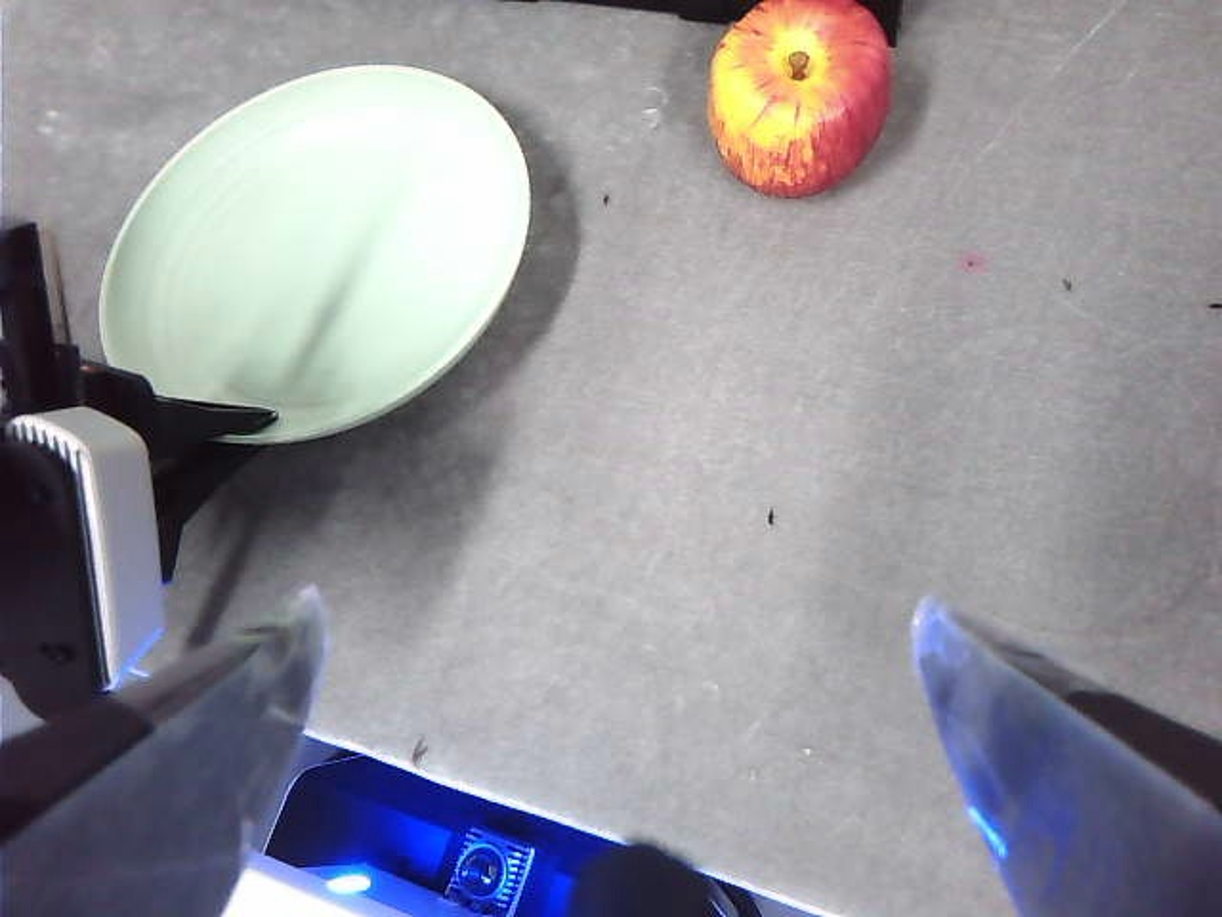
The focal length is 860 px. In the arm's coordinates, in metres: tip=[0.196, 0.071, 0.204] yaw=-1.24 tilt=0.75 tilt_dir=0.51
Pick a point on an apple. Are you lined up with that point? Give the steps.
Apple: pixel (797, 94)
Where the gripper would land if lowered straight down: (702, 716)
Gap right in the picture ≈ 0.043 m
Gap up in the picture ≈ 0.214 m
Picture right, in the arm's axes = (cos(yaw), sin(yaw)) = (cos(-1.24), sin(-1.24)) = (0.325, -0.946)
Picture up, in the arm's axes = (-sin(yaw), cos(yaw)) = (0.946, 0.325)
Move = gap right × picture right + gap up × picture up = 0.043 × (0.325, -0.946) + 0.214 × (0.946, 0.325) = (0.216, 0.029) m
Target = tip + move = (0.196, 0.071) + (0.216, 0.029) = (0.412, 0.100) m
Distance to move = √(0.216² + 0.029²) = 0.218 m
Lined up (within 0.02 m)? 0.218 ≥ 0.02, so no
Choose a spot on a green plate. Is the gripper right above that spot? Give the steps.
Green plate: pixel (314, 241)
Where the gripper would land if lowered straight down: (702, 716)
Gap right in the picture ≈ -0.182 m
Gap up in the picture ≈ 0.217 m
Picture right, in the arm's axes = (cos(yaw), sin(yaw)) = (cos(-1.24), sin(-1.24)) = (0.325, -0.946)
Picture up, in the arm's axes = (-sin(yaw), cos(yaw)) = (0.946, 0.325)
Move = gap right × picture right + gap up × picture up = -0.182 × (0.325, -0.946) + 0.217 × (0.946, 0.325) = (0.146, 0.243) m
Target = tip + move = (0.196, 0.071) + (0.146, 0.243) = (0.342, 0.314) m
Distance to move = √(0.146² + 0.243²) = 0.283 m
Lined up (within 0.02 m)? 0.283 ≥ 0.02, so no
